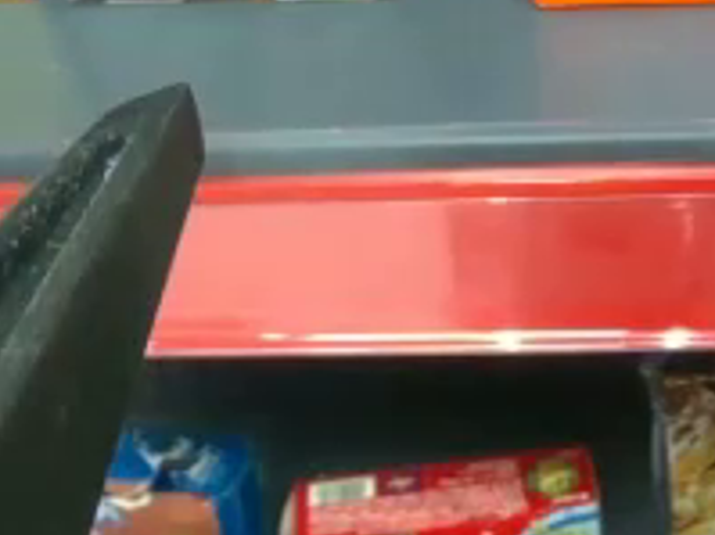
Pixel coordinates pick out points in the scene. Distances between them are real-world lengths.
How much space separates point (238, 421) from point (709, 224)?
1.504ft

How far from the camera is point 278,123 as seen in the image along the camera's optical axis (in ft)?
0.924

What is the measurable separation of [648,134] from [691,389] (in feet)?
1.101

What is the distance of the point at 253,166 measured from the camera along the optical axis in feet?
0.913

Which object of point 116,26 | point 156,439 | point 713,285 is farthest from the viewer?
point 156,439

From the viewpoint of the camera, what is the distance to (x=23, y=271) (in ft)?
0.352

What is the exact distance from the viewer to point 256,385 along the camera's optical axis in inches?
27.21

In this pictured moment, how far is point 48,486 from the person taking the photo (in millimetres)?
97

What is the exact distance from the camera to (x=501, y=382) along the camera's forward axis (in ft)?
2.266

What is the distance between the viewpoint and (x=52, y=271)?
10.5 cm

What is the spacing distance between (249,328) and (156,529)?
0.381 m

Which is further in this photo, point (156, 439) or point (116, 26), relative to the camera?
point (156, 439)

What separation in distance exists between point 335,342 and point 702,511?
39.9 cm

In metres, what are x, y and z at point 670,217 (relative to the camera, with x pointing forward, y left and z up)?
(0.254, -0.069, 0.011)

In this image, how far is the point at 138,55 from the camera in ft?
1.042

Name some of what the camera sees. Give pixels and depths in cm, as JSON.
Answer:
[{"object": "glossy red shelf lip", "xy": [601, 245], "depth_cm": 25.9}]

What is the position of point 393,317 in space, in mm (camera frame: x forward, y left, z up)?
(273, -9, -11)
